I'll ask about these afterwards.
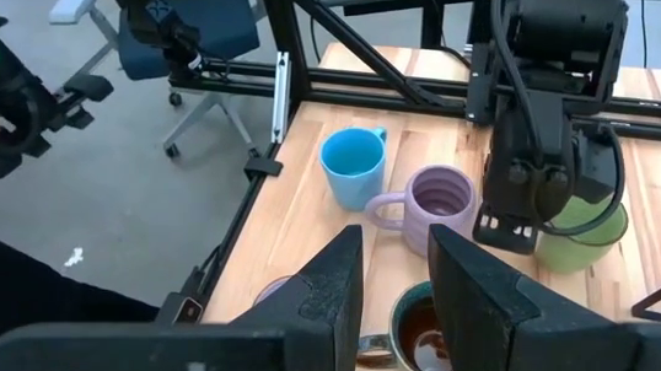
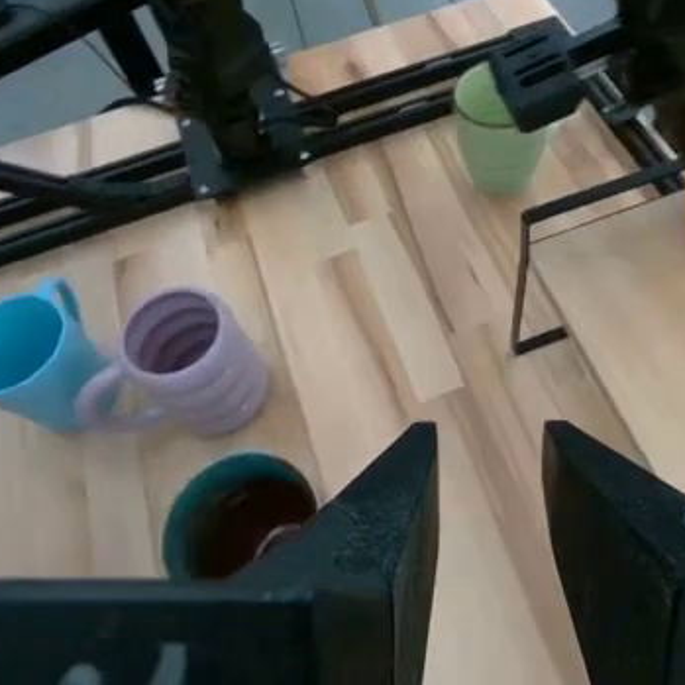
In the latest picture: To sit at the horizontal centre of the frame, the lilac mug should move right.
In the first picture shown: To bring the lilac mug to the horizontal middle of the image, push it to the left.
